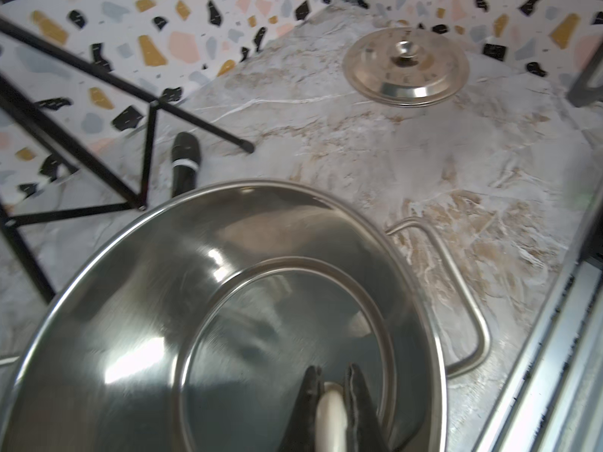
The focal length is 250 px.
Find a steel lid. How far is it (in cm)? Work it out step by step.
Location: (406, 68)
Edge pixels: (343, 67), (468, 67)
Span in the image = 468 - 343 = 125 px
Actual span: about 26.5 cm
Distance from the camera = focal length * actual span / span in the image = 250 * 26.5 / 125 = 53.0 cm
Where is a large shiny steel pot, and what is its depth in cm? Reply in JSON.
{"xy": [250, 283], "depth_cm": 34.7}
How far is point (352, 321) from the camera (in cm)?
32.1
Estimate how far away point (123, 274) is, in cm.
20.8
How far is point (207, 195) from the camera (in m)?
0.211
